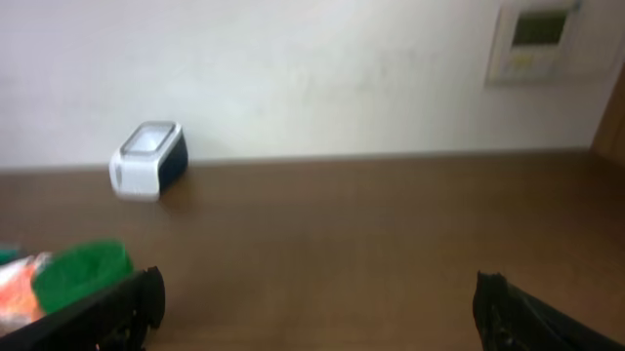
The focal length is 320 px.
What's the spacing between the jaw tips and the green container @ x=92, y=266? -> Approximately 238 millimeters
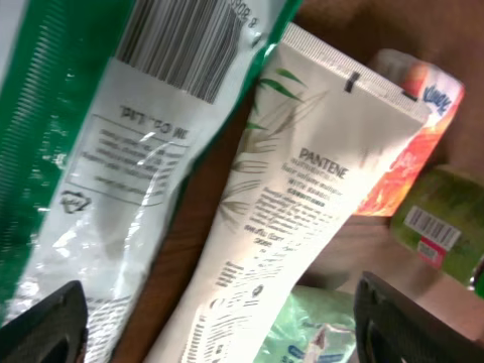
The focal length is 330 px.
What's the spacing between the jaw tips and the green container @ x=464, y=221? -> Approximately 189 millimeters
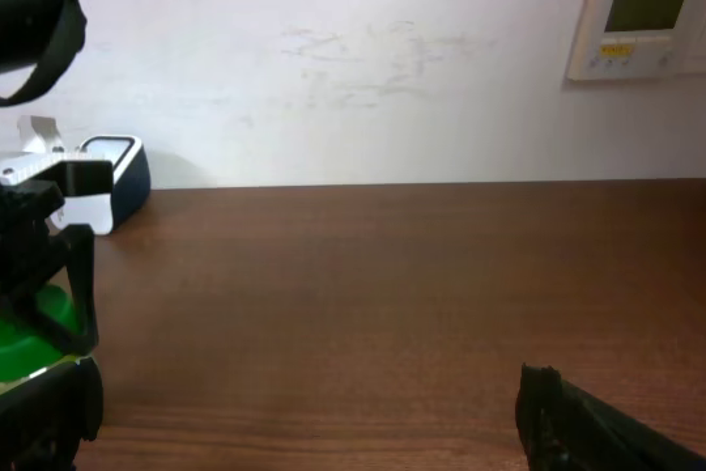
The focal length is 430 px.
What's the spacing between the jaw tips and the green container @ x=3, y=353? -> Approximately 213 millimeters
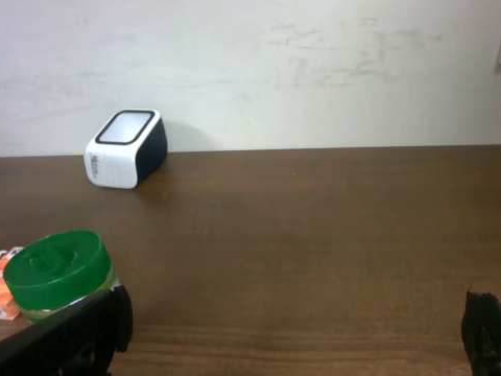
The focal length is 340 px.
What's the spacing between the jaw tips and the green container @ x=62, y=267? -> Approximately 222 millimeters
